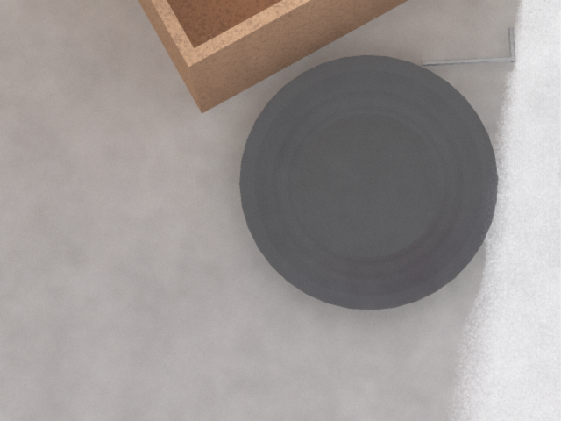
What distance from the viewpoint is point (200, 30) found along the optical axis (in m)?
1.594

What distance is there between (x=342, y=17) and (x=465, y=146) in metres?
0.141

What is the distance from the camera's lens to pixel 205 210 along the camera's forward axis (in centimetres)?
157.5

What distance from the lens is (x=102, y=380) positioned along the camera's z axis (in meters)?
1.557

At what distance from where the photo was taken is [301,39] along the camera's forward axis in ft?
5.011

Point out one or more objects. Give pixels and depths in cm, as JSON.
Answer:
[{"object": "plate", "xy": [368, 182], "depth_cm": 157.2}]

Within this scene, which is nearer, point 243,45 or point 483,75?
point 243,45

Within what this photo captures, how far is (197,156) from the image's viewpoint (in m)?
1.582

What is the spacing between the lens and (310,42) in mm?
1554

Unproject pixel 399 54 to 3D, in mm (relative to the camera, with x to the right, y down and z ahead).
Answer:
(94, -124, 1591)

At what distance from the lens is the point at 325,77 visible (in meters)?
1.571

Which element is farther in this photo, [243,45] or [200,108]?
[200,108]

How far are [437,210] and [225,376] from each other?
8.29 inches

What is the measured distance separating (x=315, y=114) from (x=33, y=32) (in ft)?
0.771

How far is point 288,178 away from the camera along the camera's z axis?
1571mm

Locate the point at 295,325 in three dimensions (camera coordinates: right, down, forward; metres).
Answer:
(0.012, 0.090, 1.561)

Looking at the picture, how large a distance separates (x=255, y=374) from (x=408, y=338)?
0.123 m

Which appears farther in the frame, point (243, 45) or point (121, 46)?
point (121, 46)
